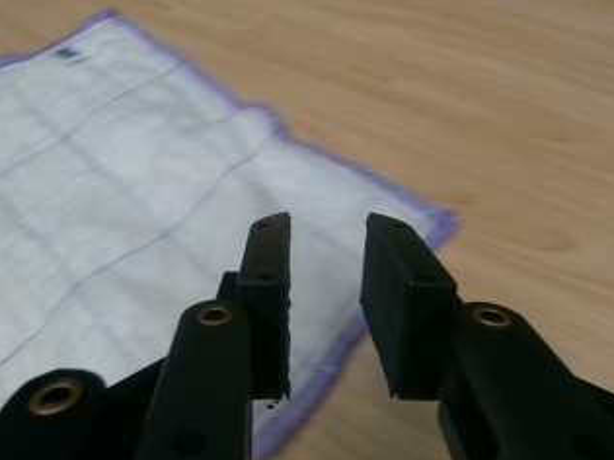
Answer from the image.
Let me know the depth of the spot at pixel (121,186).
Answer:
around 8.2 inches
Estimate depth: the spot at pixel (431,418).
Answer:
around 5.7 inches
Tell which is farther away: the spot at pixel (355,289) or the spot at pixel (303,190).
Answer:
the spot at pixel (303,190)
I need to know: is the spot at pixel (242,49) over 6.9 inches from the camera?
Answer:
yes
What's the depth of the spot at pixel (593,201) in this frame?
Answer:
around 7.7 inches
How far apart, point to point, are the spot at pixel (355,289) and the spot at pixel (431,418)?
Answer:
around 2.1 inches
